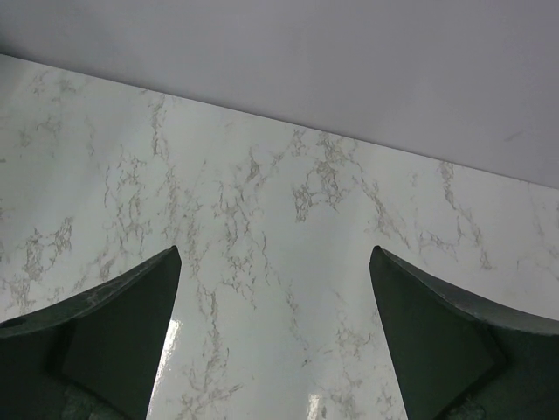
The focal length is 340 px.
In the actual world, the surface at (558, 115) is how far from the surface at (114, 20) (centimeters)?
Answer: approx. 49.7 centimeters
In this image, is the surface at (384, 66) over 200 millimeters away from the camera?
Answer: yep
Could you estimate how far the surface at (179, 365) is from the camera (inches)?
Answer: approx. 15.8 inches
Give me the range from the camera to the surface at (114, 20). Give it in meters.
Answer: approx. 0.407 meters
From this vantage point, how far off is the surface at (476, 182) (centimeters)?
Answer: approx. 45.3 centimeters
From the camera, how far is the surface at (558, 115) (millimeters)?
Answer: approx. 333 millimeters
